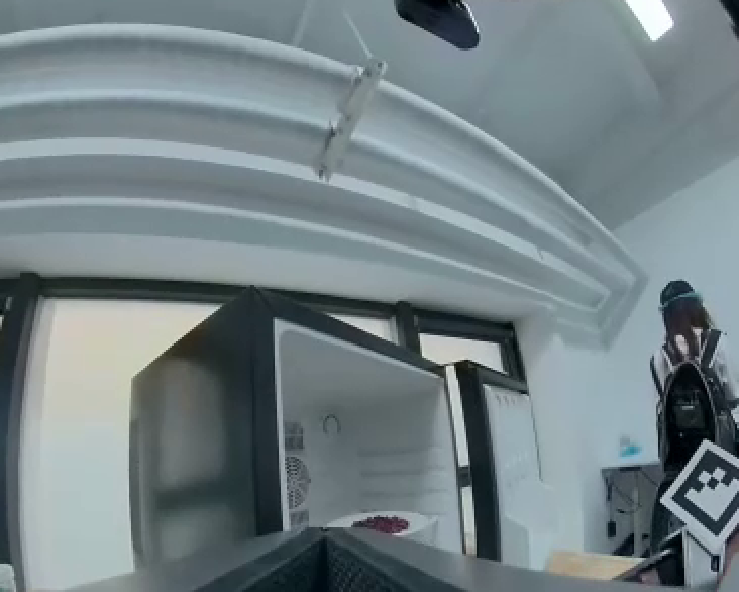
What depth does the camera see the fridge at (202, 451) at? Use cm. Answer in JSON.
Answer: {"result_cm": 20.1}
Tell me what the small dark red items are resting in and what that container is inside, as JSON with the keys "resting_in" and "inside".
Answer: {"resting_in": "white dish", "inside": "open fridge"}
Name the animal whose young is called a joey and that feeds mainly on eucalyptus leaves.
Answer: The koala
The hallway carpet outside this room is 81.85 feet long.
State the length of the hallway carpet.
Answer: The hallway carpet is 81.85 feet long.
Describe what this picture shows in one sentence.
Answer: A tilted, wide-angle view of a room shows an open dark fridge with a white dish of dark red items inside, windows behind it, and a person wearing a cap and a black backpack on the right.
